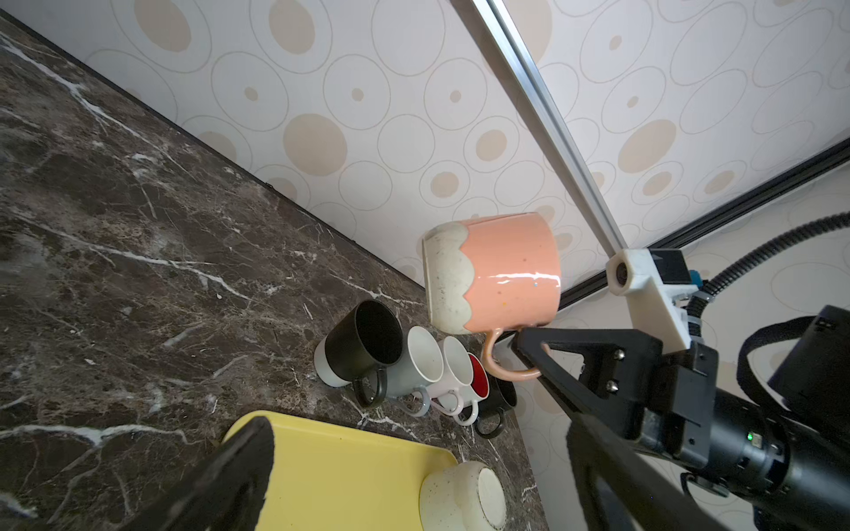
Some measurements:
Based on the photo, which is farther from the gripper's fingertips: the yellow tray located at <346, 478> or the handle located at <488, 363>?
The yellow tray.
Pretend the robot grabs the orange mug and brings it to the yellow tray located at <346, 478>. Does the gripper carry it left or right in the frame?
Left.
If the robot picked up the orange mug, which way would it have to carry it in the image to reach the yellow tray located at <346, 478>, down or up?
Down.
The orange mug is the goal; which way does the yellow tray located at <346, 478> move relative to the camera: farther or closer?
Closer.
